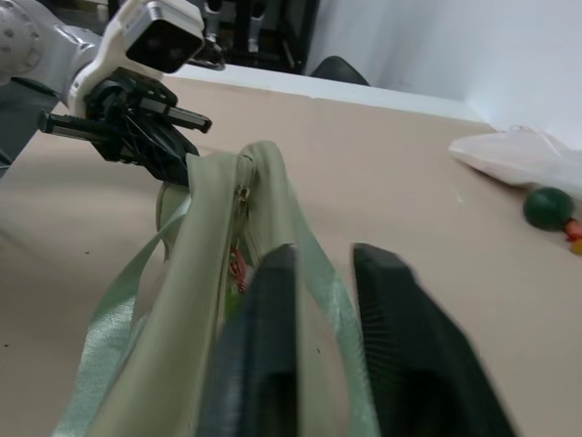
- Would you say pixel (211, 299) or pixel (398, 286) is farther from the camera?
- Pixel (211, 299) is more distant.
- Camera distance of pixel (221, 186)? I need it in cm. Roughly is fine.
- It's roughly 16 centimetres from the lens.
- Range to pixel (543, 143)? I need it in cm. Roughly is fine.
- Maybe 59 centimetres.
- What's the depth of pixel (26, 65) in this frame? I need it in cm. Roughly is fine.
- 30 centimetres or so.
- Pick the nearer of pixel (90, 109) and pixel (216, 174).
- Pixel (216, 174).
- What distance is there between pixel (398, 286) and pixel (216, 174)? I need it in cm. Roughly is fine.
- Around 11 centimetres.
